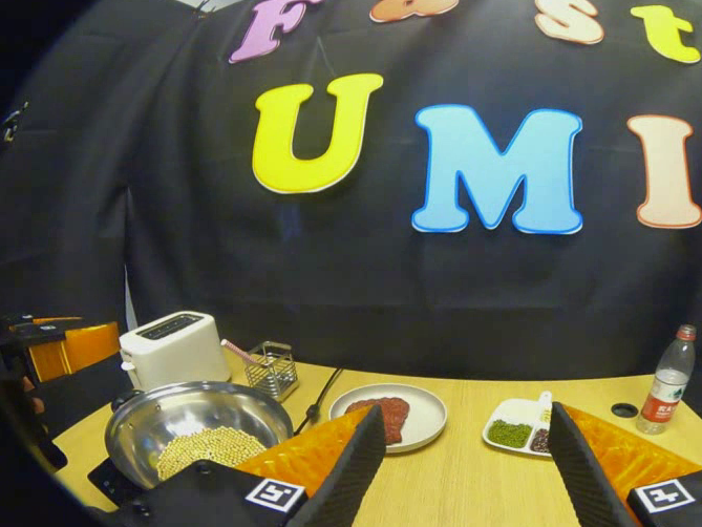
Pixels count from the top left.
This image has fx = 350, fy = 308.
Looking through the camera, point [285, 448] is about 10.8 cm away.
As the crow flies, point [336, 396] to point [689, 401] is 87.4 cm.
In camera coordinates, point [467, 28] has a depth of 59.6 cm.
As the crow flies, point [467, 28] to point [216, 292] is 96.8 cm.
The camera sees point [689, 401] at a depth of 45.2 cm.
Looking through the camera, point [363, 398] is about 57.9 cm away.
